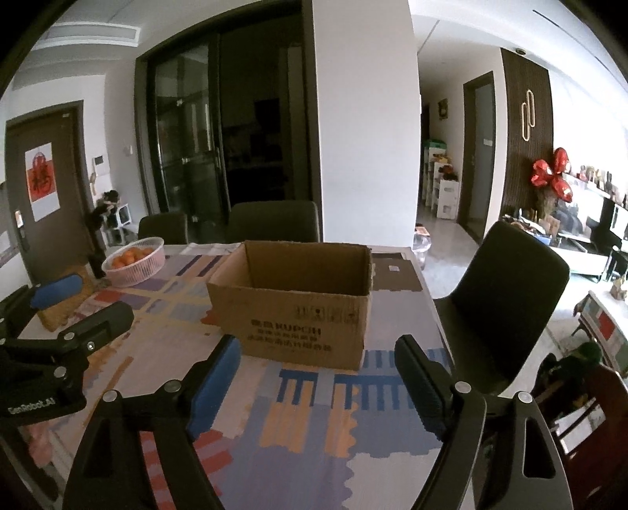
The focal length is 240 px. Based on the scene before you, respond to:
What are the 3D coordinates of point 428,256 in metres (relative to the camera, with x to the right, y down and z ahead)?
(1.128, -0.137, 2.281)

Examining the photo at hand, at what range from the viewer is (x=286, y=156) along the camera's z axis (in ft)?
5.228

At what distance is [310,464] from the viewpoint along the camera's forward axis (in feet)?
0.757

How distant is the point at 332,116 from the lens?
1210mm

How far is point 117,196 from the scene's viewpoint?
1.653 metres

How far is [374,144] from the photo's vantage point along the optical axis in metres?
1.260

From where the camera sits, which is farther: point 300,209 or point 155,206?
point 155,206

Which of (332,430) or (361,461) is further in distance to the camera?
(332,430)

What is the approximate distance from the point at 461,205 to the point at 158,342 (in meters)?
3.742

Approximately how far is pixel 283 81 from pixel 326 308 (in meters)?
1.723

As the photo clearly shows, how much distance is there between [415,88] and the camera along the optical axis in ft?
3.377

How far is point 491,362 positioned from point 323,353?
1.873 ft

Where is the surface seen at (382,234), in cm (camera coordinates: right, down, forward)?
(42.9, -23.5, 153.6)

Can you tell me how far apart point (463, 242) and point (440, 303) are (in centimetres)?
222.6

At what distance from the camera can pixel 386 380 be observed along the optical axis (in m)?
0.342

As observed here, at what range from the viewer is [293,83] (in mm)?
1242

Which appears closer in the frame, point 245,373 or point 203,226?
point 245,373

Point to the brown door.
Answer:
(43, 184)
